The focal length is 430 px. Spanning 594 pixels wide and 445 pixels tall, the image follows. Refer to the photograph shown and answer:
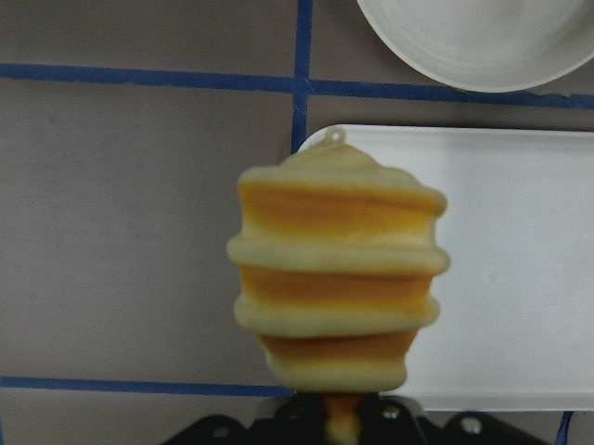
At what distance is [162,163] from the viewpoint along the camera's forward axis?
0.31 meters

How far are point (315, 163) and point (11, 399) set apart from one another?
14.84 inches

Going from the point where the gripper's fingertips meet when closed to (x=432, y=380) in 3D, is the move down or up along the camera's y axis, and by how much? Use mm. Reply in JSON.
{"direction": "down", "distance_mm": 71}

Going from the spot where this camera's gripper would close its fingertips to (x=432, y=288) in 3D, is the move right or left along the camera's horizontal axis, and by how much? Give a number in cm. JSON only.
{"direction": "right", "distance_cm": 9.1}

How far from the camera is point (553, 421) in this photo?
0.36 meters

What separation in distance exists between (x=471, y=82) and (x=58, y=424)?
413 millimetres

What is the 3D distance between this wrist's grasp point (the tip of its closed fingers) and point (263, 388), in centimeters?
21.2

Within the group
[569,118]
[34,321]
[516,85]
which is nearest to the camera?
[516,85]

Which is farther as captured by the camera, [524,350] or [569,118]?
[524,350]

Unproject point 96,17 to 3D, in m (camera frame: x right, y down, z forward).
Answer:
(-0.133, -0.135, 0.282)

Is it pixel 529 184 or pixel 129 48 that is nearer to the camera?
pixel 129 48

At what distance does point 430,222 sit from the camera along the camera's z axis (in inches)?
4.68

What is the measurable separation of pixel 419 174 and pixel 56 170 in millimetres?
259

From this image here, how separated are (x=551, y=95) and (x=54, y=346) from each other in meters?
0.42

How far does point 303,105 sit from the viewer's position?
0.30 m

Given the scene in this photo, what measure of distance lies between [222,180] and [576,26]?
0.26m

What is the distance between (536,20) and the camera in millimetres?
283

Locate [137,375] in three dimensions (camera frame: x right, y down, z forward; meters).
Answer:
(-0.130, 0.124, 0.349)

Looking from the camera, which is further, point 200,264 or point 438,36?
point 200,264

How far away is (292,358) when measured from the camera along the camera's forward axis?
109 millimetres

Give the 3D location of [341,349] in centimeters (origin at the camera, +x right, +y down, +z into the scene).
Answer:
(1.1, 3.2, 10.8)

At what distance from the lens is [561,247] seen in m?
0.32

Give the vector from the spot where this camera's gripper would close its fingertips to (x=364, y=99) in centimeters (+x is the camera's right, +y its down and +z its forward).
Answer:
(3.3, -14.3, 13.8)

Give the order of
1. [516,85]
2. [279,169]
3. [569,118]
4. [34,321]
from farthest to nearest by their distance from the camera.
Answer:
1. [34,321]
2. [569,118]
3. [516,85]
4. [279,169]

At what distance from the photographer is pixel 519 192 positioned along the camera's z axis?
1.027 ft

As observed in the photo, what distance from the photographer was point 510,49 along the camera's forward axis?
28.6cm

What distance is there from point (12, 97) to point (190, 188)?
0.13 metres
